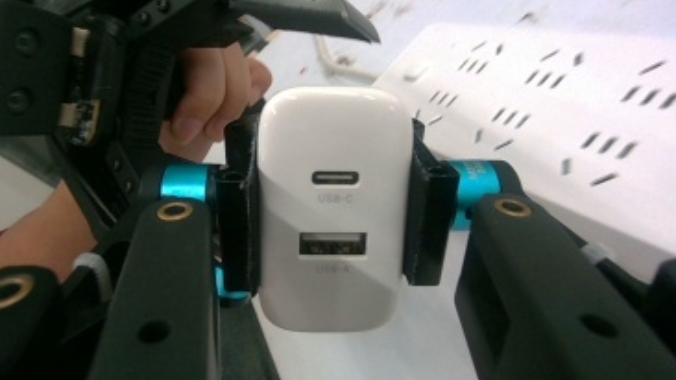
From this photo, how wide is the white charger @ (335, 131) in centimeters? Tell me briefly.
About 3 cm across.
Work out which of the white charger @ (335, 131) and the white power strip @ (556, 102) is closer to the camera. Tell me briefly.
The white charger, by the look of it.
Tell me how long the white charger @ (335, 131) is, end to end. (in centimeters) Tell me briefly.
Around 6 cm long.
